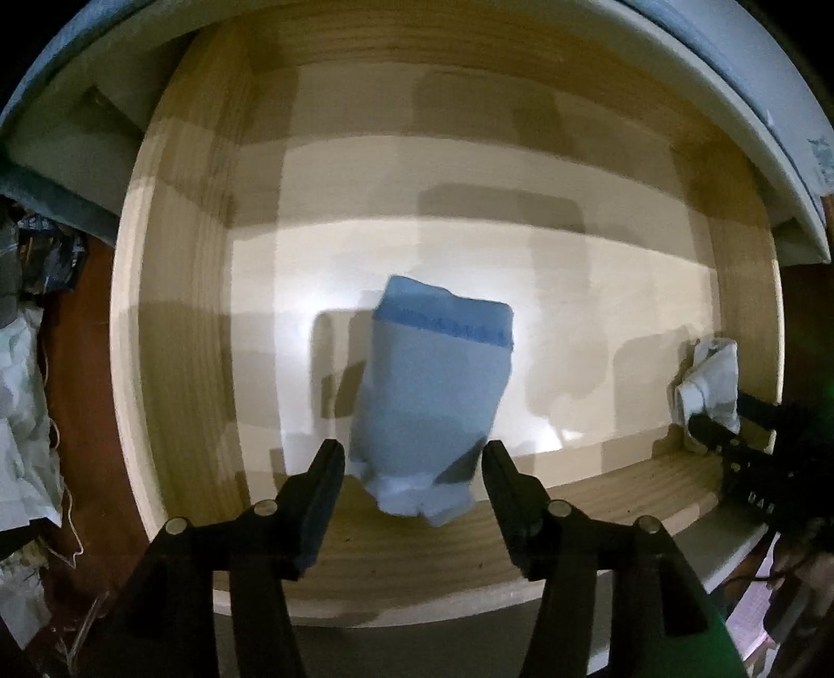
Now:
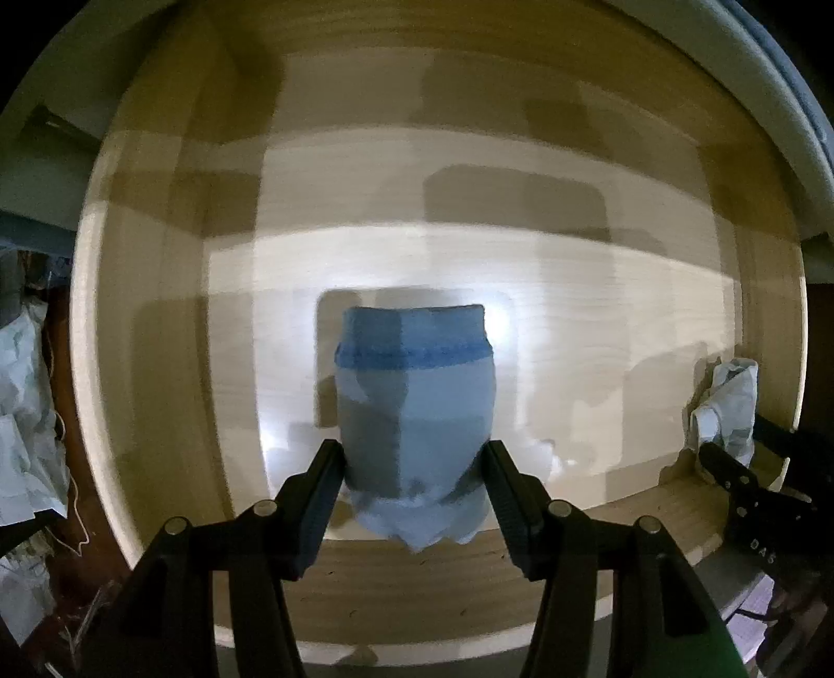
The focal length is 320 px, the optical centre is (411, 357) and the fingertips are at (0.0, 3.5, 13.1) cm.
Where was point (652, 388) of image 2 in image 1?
[639, 367]
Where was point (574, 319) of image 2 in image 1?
[563, 307]
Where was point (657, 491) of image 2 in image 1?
[650, 462]
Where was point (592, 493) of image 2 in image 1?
[589, 463]
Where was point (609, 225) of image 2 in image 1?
[591, 220]
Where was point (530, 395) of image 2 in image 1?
[526, 375]
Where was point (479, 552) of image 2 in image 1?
[485, 516]
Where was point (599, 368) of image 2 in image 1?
[589, 351]
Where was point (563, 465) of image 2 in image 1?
[560, 436]
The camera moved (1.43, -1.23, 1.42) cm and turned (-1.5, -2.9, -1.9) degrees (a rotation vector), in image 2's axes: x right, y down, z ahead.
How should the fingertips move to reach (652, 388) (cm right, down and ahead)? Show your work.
In image 1: (639, 367)
Lens distortion: too large to triangulate
Estimated depth ~ 15.7 cm
Right of the camera ~ 14.9 cm
Down from the camera ~ 1.9 cm
From the fingertips = (right, down, depth) - fingertips = (14.9, 1.9, 15.7) - (0.0, 3.5, 13.1) = (14.9, -1.6, 2.6) cm
Would the fingertips close on that exact spot? no
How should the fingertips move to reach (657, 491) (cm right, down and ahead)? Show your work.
In image 1: (650, 462)
Lens distortion: too large to triangulate
Estimated depth ~ 16.2 cm
Right of the camera ~ 17.4 cm
Down from the camera ~ 9.4 cm
From the fingertips = (right, down, depth) - fingertips = (17.4, 9.4, 16.2) - (0.0, 3.5, 13.1) = (17.4, 5.9, 3.1) cm
Would the fingertips close on that exact spot? no
